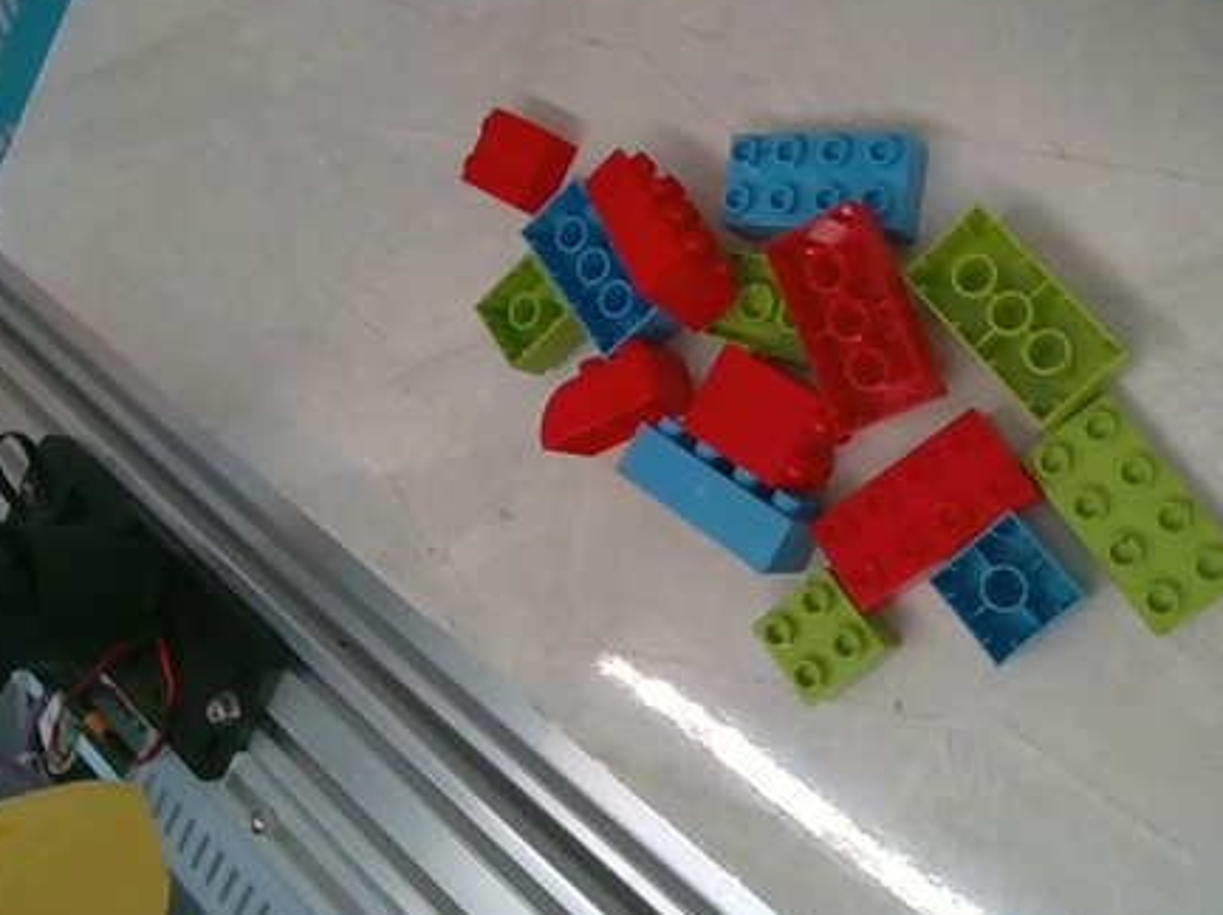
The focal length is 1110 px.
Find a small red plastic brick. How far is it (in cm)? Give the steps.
Location: (939, 498)
Opposite edges: (833, 573), (1009, 449)
Size in the image = √((1009 − 833)² + (573 − 449)²) = 215 px
Physical size ≈ 6.5 cm
Distance = focal length × physical size ÷ size in the image = 1110 × 6.5 ÷ 215 = 33.6 cm
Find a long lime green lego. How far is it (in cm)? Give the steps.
Location: (1114, 489)
Opposite edges: (1063, 427), (1207, 605)
Size in the image = √((1207 − 1063)² + (605 − 427)²) = 229 px
Physical size ≈ 6.2 cm
Distance = focal length × physical size ÷ size in the image = 1110 × 6.2 ÷ 229 = 30.1 cm
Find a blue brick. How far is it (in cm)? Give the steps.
Location: (789, 179)
Opposite edges: (727, 184), (922, 188)
Size in the image = √((922 − 727)² + (188 − 184)²) = 195 px
Physical size ≈ 6.4 cm
Distance = focal length × physical size ÷ size in the image = 1110 × 6.4 ÷ 195 = 36.4 cm
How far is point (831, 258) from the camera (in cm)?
33.9
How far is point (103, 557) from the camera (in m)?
0.473
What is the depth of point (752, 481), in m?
0.350
